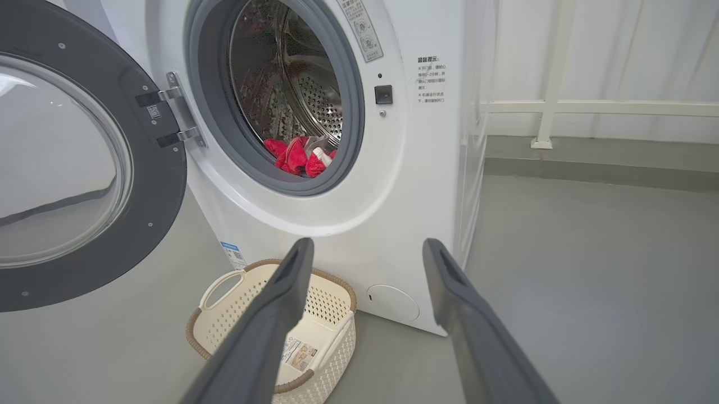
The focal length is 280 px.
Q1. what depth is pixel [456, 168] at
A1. 311 mm.

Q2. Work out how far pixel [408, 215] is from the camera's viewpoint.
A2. 374 mm.

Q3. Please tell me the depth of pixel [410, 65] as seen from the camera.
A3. 274 mm.

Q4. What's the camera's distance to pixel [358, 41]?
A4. 301 mm.

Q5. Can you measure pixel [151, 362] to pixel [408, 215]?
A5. 612 mm.

